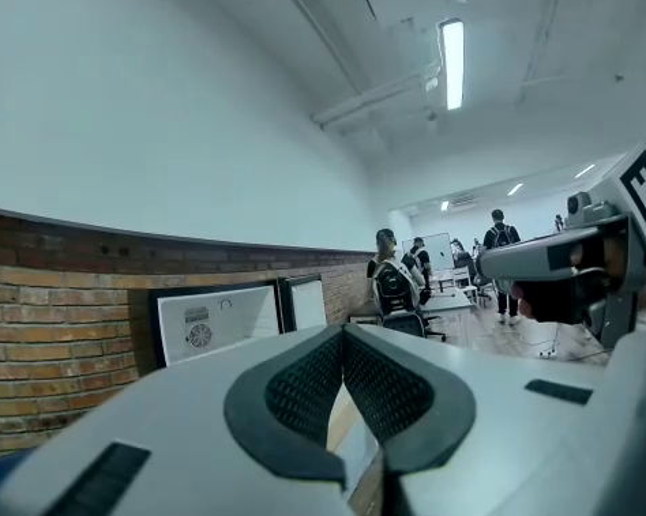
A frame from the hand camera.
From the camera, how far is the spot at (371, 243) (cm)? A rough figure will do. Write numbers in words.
Two hundred eighty-nine centimetres
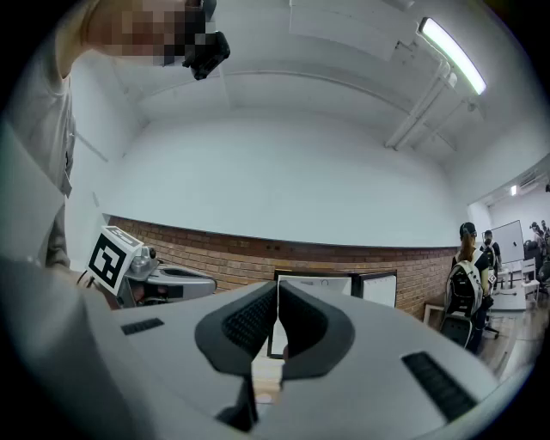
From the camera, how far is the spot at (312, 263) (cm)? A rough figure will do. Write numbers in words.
One hundred centimetres
